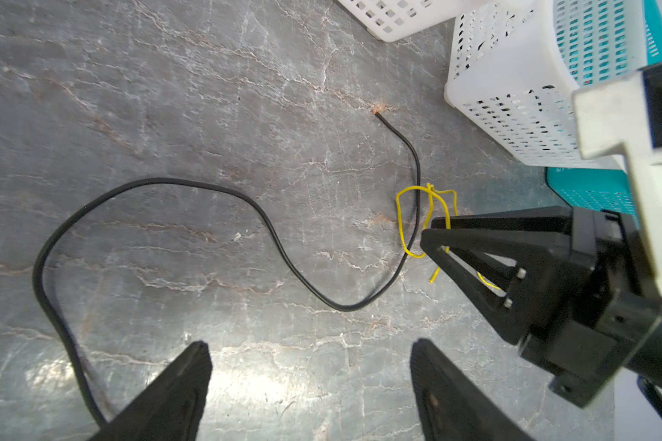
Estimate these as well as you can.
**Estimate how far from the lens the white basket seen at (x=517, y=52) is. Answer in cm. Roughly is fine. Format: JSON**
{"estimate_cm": 20}

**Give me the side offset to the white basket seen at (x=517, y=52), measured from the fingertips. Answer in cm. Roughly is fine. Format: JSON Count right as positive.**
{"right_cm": 17}

